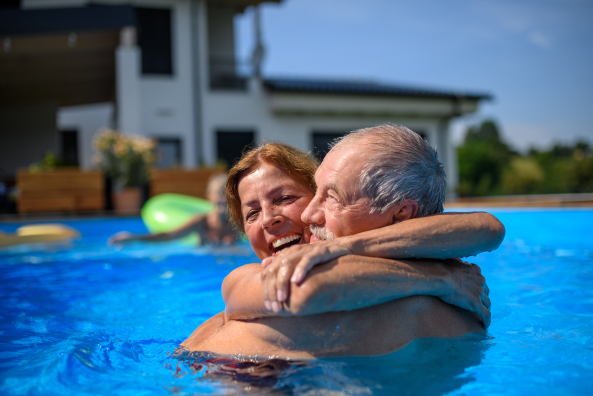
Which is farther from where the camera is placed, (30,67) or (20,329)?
(30,67)

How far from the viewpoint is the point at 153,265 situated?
5.56 metres

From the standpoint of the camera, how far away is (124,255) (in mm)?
6397

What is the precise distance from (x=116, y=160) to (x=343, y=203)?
11234mm

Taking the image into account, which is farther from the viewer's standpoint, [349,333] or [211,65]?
[211,65]

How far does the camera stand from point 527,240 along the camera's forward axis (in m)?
6.23

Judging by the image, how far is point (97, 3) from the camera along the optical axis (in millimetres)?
14585

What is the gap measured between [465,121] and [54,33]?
1441 cm

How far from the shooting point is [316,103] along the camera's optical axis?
15288mm

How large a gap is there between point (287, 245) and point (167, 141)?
13580 mm

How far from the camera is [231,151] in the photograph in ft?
50.2

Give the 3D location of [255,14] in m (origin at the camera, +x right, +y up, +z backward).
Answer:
(-1.38, 6.18, -15.28)

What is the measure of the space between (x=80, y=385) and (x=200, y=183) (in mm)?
10485

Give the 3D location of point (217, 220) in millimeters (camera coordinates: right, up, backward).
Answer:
(-1096, -312, -6294)

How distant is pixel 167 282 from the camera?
4.56 meters

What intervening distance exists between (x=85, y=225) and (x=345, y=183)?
9.04 metres

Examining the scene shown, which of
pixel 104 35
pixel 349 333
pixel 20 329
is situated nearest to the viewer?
pixel 349 333

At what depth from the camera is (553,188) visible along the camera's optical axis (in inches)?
731

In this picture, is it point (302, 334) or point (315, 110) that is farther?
point (315, 110)

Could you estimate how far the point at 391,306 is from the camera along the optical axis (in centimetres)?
142

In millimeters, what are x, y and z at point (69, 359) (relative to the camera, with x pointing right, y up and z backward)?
(-972, -692, -1943)

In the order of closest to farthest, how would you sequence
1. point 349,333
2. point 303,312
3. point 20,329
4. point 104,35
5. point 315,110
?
point 303,312 < point 349,333 < point 20,329 < point 104,35 < point 315,110

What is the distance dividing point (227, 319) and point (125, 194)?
10.3m
